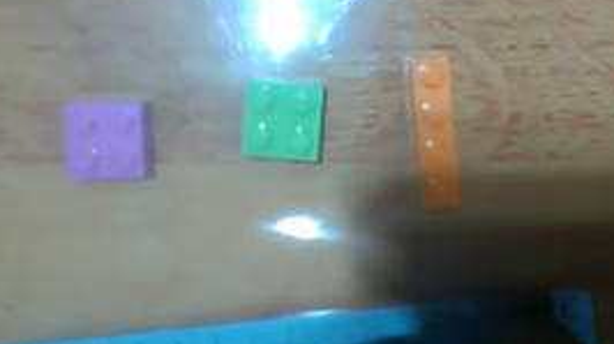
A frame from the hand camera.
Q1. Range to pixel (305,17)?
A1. 22.3 centimeters.

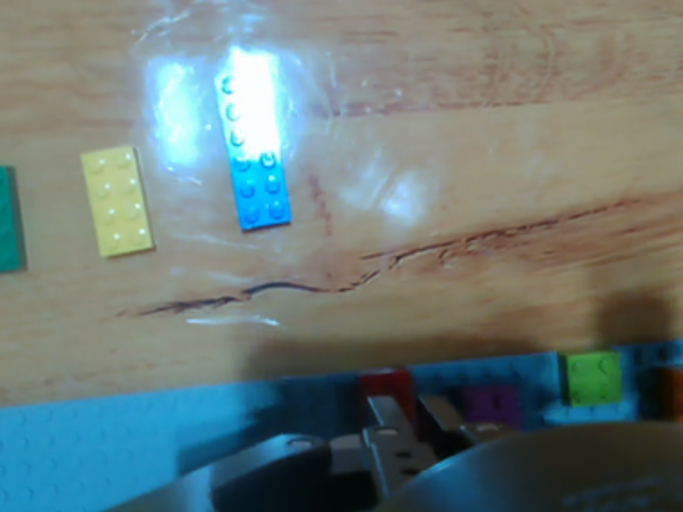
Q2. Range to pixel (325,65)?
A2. 26.0 centimeters.

